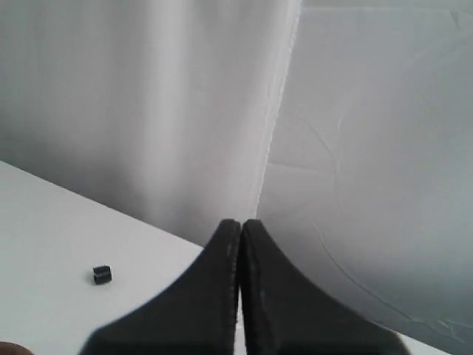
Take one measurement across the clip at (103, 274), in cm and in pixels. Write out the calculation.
Real size: about 2.5 cm
Endpoints: (93, 276), (111, 273)
Size in pixels = sqrt((111 - 93)^2 + (276 - 273)^2) = 18 px
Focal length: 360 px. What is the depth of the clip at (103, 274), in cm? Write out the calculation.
Depth = focal length * real size / size in pixels = 360 * 2.5 / 18 = 50.0 cm
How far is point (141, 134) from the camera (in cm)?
74.7
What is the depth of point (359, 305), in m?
0.628
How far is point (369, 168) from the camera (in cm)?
56.0
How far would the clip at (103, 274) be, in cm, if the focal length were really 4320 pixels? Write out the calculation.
Depth = focal length * real size / size in pixels = 4320 * 2.5 / 18 = 600.0 cm
